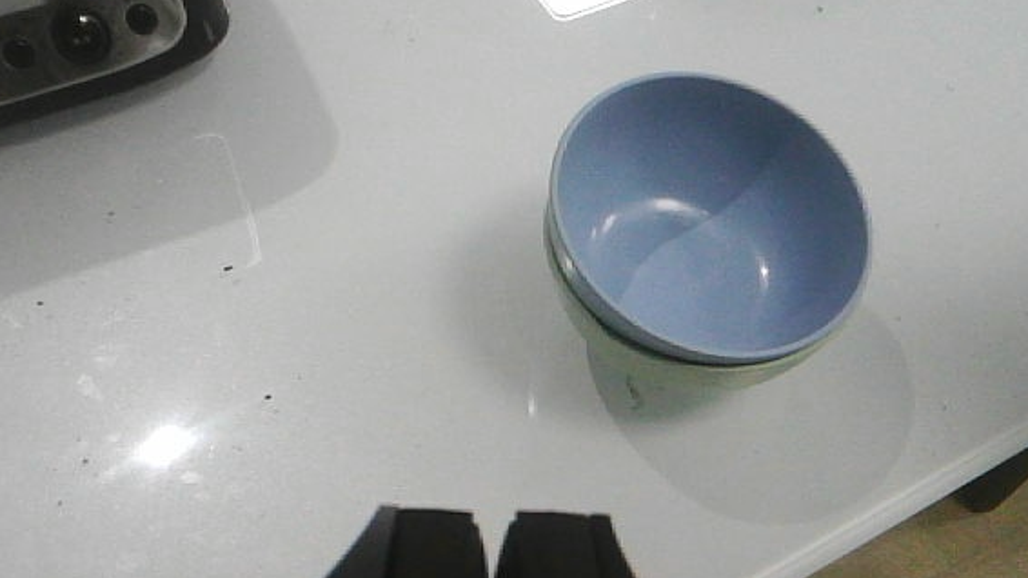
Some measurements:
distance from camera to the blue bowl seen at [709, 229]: 41.7 cm
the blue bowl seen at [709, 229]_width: 12.4 cm
